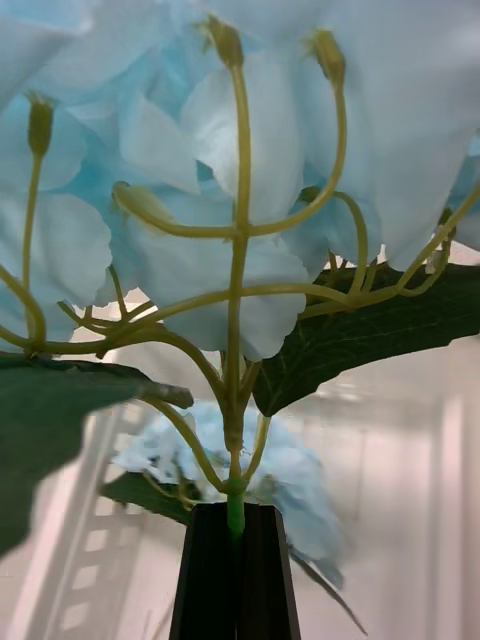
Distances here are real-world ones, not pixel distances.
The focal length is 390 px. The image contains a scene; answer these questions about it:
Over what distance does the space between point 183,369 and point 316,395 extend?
0.434ft

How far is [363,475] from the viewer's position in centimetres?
31.9

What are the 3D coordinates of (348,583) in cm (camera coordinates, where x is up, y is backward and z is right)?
(-20.0, -29.4, 8.4)

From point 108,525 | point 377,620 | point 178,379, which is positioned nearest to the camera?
point 377,620

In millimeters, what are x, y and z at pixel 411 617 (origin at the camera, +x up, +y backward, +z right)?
(-212, -276, 124)

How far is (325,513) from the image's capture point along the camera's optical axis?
30.0 centimetres

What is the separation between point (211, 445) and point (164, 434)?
0.038m

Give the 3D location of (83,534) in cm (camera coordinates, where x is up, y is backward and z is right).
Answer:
(-16.6, -30.0, -11.9)

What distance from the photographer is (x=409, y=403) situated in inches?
13.07

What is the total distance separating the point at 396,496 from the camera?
30.7cm

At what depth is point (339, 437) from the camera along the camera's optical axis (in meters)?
0.336

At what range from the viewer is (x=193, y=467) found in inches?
11.61

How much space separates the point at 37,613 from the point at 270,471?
18.5 cm

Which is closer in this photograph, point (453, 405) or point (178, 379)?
point (453, 405)

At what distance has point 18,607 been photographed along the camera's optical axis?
0.265m

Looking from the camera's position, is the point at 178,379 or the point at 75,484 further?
the point at 178,379

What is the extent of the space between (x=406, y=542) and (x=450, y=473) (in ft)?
0.206

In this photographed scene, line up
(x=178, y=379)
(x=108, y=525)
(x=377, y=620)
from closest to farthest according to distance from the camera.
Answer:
(x=377, y=620), (x=108, y=525), (x=178, y=379)

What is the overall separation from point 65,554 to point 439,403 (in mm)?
316

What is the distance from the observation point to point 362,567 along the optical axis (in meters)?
0.296

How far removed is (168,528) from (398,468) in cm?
20.6

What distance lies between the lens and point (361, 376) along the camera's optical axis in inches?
13.78
